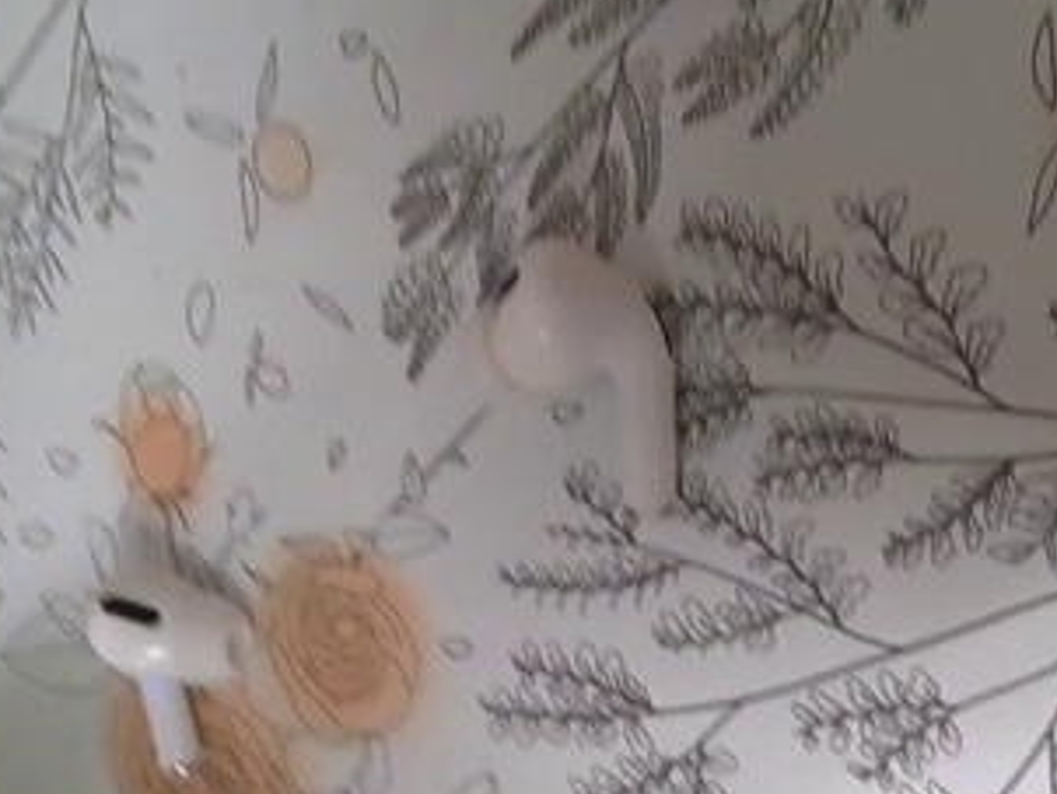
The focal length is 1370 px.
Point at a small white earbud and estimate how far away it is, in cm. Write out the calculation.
Position in the image: (159, 627)
Edge pixels: (137, 682), (242, 620)
Span in pixels = sqrt((242 - 137)^2 + (682 - 620)^2) = 122 px
True span: about 1.7 cm
Distance from the camera = focal length * true span / span in pixels = 1370 * 1.7 / 122 = 19.1 cm
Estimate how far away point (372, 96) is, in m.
0.16
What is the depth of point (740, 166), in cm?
14.3
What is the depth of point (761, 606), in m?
0.16
